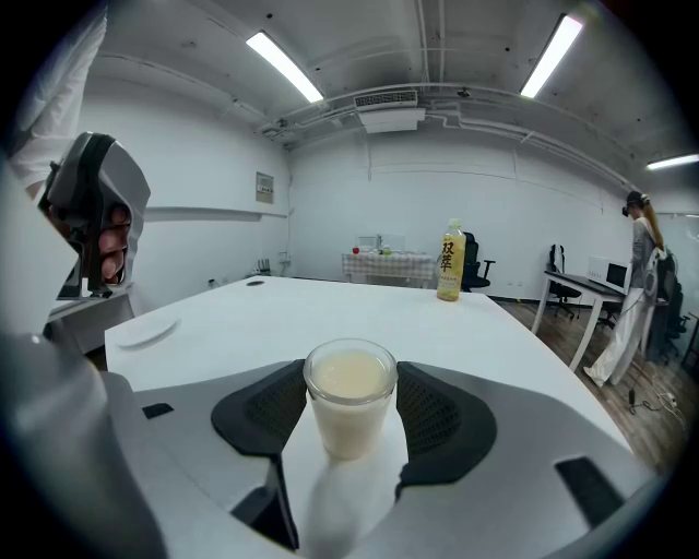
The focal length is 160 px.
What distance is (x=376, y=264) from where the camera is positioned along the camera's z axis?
1.774 metres

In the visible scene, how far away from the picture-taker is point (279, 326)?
293 mm

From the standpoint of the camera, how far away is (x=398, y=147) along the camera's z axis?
2316 mm

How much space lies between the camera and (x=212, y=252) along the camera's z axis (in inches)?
77.13

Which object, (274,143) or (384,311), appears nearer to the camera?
(384,311)

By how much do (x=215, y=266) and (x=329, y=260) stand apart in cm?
199.3

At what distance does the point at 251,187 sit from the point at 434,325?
3.200m

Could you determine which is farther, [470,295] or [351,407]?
[470,295]

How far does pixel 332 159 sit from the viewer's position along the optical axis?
8.898ft

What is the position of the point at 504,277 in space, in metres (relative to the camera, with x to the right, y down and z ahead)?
(2.576, -0.040, 2.177)

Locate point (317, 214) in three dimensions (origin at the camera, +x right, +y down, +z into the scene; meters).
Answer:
(-0.665, -1.297, 3.076)

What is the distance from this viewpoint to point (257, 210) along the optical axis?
2529mm

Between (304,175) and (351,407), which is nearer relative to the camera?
(351,407)

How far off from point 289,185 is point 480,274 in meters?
4.059

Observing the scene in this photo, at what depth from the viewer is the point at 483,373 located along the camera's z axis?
17.1 cm

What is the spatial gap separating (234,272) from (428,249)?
10.561 ft

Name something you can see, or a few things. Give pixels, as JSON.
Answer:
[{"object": "cup", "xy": [351, 395]}, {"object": "flat disc", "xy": [145, 331]}]

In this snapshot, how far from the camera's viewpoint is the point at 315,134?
2.585m
